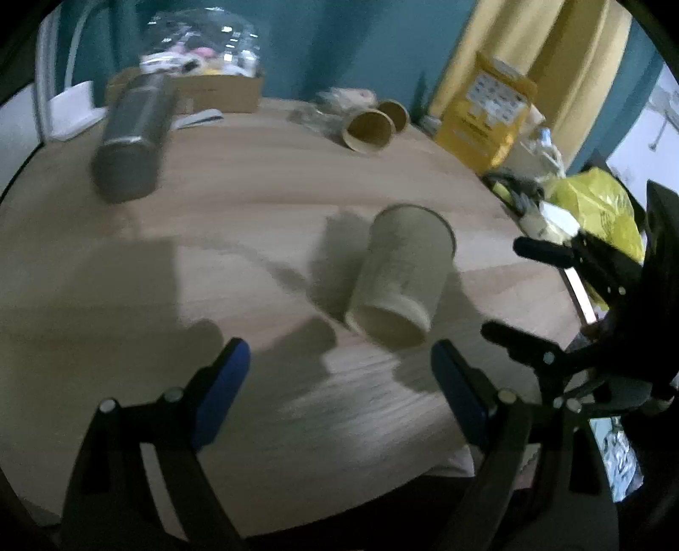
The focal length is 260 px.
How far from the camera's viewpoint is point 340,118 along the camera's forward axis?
0.346 meters

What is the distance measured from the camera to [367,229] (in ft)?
0.826

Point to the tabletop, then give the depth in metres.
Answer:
[255,221], 0.212 metres

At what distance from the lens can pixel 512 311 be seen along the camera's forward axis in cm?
25.5

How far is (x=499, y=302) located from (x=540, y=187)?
0.327 m

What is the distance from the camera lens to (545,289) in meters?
0.317

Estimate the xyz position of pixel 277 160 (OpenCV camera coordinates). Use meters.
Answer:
(-0.071, -0.133, 0.277)

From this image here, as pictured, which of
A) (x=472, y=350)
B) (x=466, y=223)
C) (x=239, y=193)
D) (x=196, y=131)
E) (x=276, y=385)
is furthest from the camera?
(x=466, y=223)

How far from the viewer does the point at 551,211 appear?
34.8cm

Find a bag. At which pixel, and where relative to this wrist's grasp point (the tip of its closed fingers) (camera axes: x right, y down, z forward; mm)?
(488, 123), offset (314, -351, 277)

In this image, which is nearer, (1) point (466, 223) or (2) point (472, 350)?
(2) point (472, 350)

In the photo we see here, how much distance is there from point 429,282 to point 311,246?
4.11 inches

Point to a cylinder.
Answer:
(134, 136)

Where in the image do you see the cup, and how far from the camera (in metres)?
(401, 276), 0.147 metres

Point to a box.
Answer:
(221,91)

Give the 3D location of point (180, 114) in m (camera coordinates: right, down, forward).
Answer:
(-0.240, -0.244, 0.286)

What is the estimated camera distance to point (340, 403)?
0.147m

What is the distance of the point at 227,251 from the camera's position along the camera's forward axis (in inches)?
7.26

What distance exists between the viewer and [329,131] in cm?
36.4

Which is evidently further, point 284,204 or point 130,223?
point 284,204

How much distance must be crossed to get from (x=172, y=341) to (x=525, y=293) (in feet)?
1.274

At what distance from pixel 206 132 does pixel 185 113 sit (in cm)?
8.3
